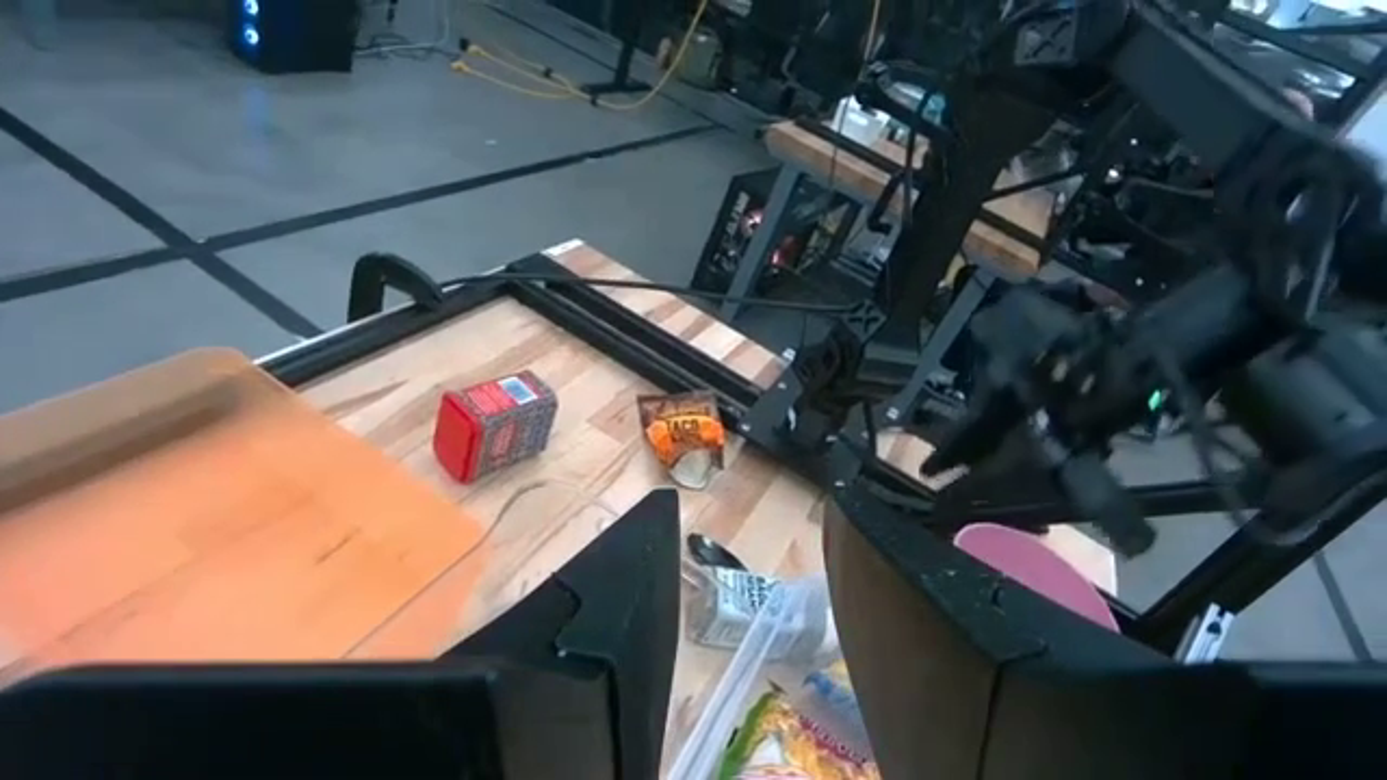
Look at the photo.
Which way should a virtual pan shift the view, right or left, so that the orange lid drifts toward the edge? Right.
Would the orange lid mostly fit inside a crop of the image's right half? No.
